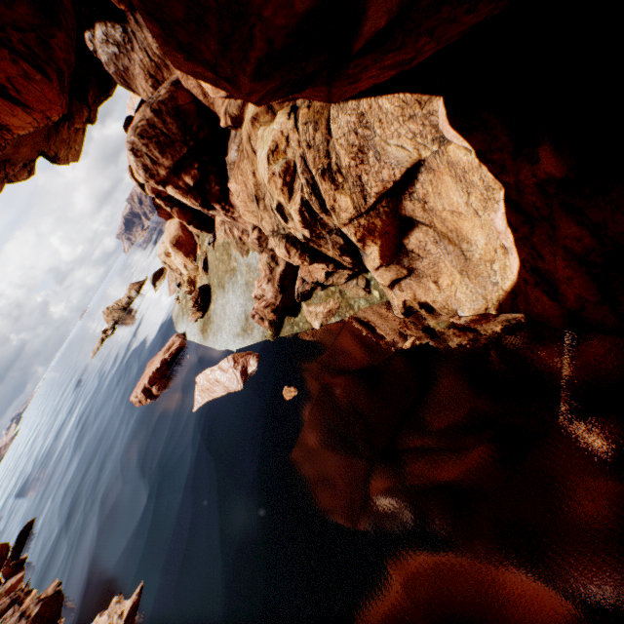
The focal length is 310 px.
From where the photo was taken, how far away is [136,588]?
362 inches

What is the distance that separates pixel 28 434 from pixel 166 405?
316 ft

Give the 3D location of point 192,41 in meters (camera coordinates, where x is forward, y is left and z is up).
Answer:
(1.81, 0.69, 1.57)

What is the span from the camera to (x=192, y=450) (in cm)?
1069

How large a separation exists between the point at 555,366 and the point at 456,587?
3.11m

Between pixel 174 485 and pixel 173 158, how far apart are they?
1011cm

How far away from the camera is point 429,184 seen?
15.8 feet

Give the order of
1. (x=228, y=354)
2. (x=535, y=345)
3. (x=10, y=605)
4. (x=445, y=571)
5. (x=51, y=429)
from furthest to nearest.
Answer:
(x=51, y=429)
(x=10, y=605)
(x=228, y=354)
(x=535, y=345)
(x=445, y=571)

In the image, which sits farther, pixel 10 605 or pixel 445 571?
pixel 10 605

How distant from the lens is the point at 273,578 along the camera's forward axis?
5902 mm

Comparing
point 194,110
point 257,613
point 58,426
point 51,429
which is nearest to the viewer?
point 257,613

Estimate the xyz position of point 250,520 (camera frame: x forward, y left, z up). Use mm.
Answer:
(7066, 1402, -4715)

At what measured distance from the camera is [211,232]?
13727mm

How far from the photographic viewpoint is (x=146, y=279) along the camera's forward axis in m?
46.5

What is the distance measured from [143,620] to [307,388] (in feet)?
24.9

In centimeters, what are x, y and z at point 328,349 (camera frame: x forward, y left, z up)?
(797, -41, -96)

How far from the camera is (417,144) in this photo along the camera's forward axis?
4.49 metres

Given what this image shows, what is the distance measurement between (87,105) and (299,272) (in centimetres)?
2197

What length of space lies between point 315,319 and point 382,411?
3.44 m

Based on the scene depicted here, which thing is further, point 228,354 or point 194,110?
point 228,354

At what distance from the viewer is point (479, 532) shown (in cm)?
399

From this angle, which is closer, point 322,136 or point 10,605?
point 322,136

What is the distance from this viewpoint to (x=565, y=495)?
3578 mm
